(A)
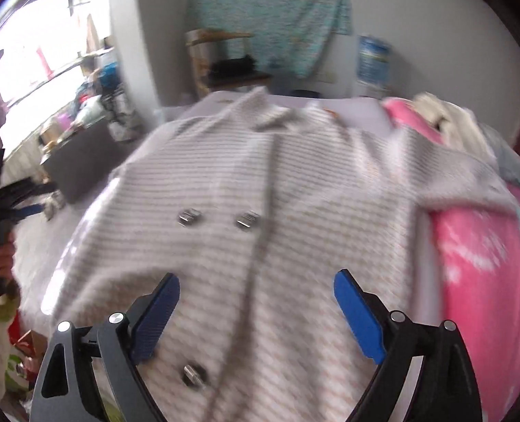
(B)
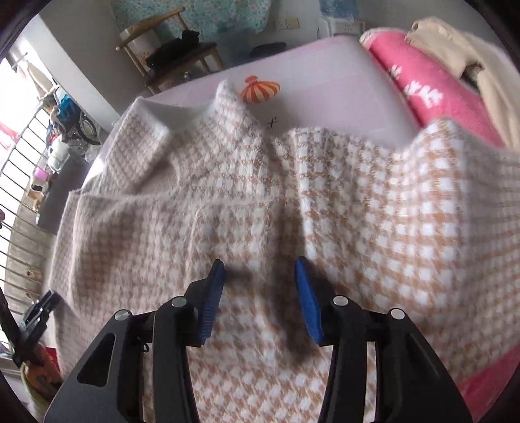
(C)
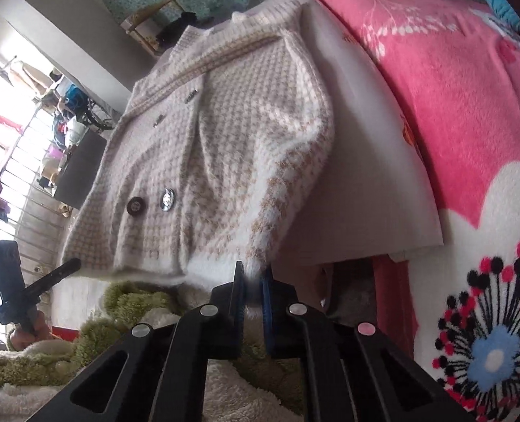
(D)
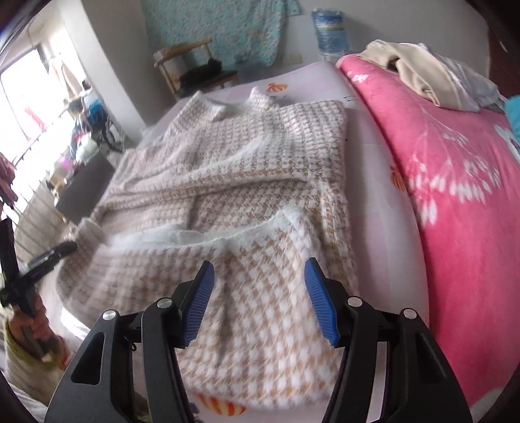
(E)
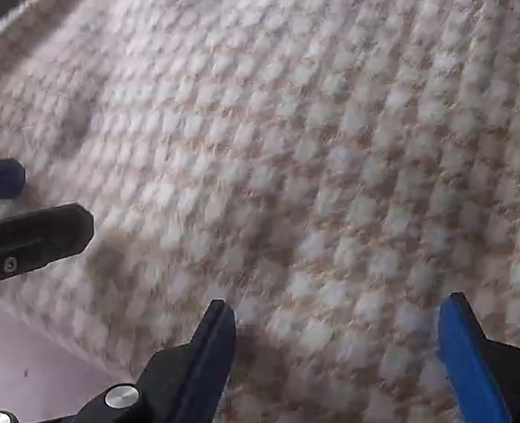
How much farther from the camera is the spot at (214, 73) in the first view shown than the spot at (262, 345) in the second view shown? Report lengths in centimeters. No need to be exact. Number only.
105
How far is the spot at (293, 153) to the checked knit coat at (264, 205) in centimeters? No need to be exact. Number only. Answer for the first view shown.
13
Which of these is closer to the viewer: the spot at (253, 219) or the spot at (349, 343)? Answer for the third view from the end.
spot at (349, 343)
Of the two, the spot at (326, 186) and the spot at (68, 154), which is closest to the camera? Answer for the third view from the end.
spot at (326, 186)
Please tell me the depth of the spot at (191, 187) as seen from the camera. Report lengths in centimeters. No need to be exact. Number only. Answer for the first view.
31
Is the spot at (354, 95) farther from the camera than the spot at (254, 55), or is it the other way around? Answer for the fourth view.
spot at (254, 55)
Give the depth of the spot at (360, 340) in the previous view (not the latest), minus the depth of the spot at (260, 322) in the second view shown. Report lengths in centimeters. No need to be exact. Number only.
-6
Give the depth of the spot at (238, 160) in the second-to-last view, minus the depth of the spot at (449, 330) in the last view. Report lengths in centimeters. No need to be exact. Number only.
12
